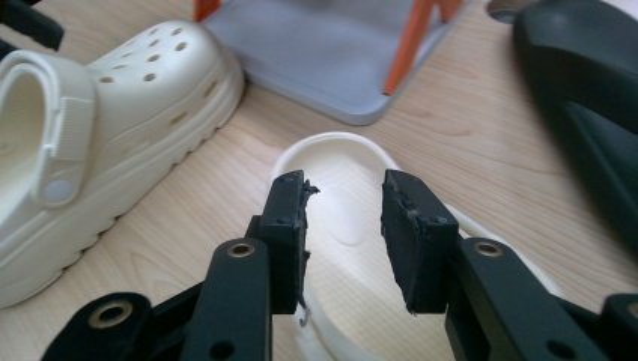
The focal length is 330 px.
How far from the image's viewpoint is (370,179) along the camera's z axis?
0.658 feet

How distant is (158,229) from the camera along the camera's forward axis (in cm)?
23.9

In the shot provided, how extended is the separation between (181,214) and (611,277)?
0.275m

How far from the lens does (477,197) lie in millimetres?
218

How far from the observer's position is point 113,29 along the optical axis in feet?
1.303

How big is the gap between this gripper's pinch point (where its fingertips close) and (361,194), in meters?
0.094

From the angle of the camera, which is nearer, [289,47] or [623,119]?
[623,119]

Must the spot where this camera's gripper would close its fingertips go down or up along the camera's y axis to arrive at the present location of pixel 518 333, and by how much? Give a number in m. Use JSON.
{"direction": "down", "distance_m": 0.017}

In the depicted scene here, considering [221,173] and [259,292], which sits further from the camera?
[221,173]

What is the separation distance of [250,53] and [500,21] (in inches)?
9.50

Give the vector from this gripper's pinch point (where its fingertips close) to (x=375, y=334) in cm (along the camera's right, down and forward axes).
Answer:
(2.3, 8.1, 7.1)

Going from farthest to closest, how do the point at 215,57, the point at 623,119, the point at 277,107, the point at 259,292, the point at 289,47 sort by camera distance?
the point at 289,47, the point at 277,107, the point at 215,57, the point at 623,119, the point at 259,292

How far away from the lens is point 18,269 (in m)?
0.204

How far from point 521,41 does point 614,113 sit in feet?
0.336

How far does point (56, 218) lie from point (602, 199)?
33.7 centimetres

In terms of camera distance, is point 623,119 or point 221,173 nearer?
point 623,119

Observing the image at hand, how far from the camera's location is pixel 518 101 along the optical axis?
0.255 meters

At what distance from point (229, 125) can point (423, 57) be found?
181 mm

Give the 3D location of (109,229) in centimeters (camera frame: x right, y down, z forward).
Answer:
(-15.8, 3.7, 24.5)

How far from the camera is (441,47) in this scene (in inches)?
11.80

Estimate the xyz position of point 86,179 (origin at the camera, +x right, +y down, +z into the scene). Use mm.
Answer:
(-152, 0, 213)

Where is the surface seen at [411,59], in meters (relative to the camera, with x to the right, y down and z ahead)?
(0.075, -0.097, 0.263)

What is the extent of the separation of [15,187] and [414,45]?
315 mm

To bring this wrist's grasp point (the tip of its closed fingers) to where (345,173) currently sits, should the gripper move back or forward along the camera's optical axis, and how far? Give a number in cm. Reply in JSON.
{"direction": "forward", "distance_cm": 9.1}

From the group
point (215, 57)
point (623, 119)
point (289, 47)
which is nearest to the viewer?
point (623, 119)

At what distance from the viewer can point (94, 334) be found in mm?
52

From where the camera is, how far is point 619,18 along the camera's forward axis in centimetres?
24.9
